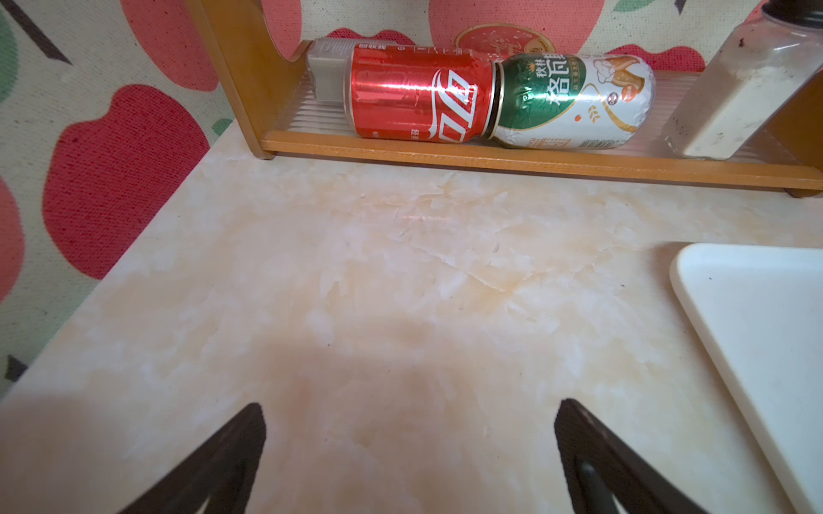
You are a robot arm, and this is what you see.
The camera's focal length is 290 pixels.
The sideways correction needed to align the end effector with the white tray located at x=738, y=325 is 204 mm right.
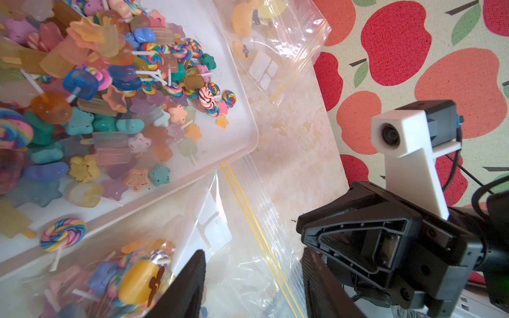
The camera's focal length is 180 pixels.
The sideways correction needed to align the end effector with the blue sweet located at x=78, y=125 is 145 mm left.
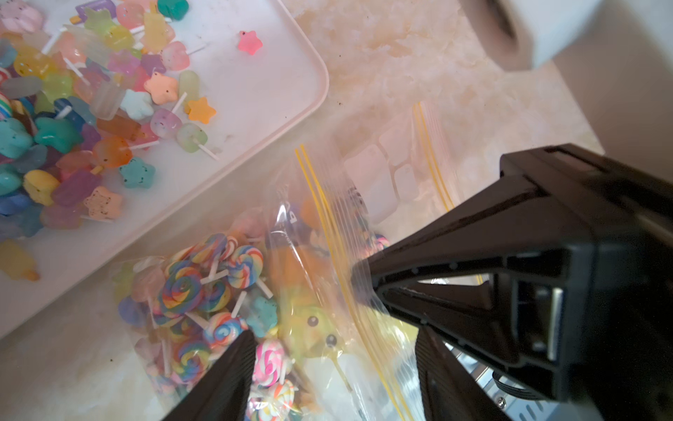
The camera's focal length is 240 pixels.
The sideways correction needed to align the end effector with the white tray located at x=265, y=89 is 62 mm left.
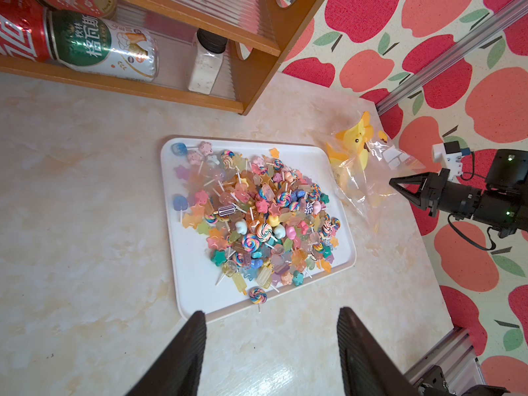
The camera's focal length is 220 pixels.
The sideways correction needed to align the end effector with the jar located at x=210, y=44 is 84 mm left.
